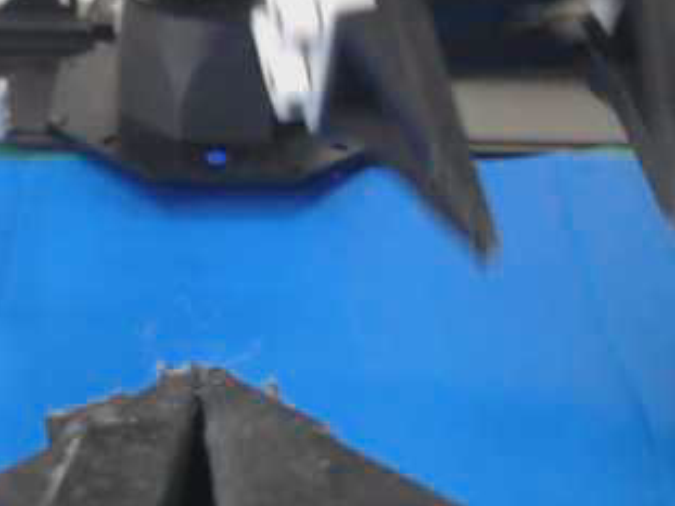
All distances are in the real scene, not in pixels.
Question: How far are the spot at (x=233, y=211) and the spot at (x=591, y=496) from each other?
Answer: About 26.5 centimeters.

Question: Looking at this photo, what's the depth of the spot at (x=94, y=350)?
Answer: About 63.3 centimeters.

Question: When you look at this picture and think about how far things are from the camera, which would you say is nearer, the spot at (x=29, y=274) or the spot at (x=79, y=27)?
Answer: The spot at (x=29, y=274).

Question: I'd like the distance from the camera to the spot at (x=591, y=496).
Answer: About 57.2 centimeters.

Question: Determine whether the spot at (x=563, y=51) or the spot at (x=578, y=502) is closer to the camera.
Answer: The spot at (x=563, y=51).

Question: what depth is the spot at (x=233, y=211) at
Answer: About 74.9 centimeters.

Question: Can you estimate how far the spot at (x=29, y=274) is from the spot at (x=94, y=350)?
Answer: About 7.3 centimeters.

